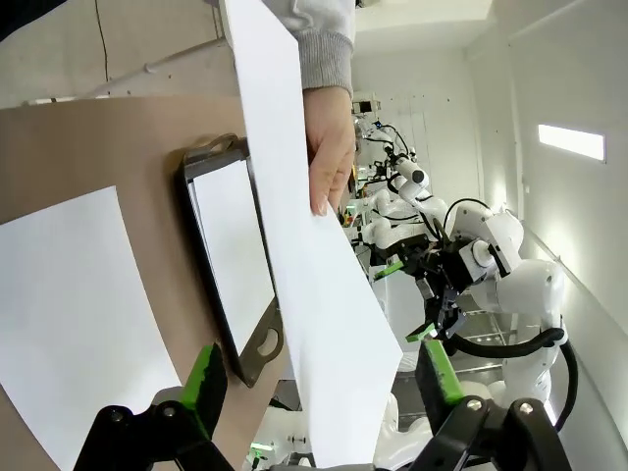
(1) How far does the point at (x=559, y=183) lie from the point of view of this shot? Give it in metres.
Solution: 2.515 m
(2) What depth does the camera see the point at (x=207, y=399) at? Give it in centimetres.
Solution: 10.9 cm
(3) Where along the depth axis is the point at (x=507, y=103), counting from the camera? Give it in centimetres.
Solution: 339.2 cm
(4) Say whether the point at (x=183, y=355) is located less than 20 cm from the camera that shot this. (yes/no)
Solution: No
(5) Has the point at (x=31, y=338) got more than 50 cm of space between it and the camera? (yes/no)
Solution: No
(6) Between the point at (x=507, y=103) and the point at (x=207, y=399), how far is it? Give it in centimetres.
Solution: 428.2 cm
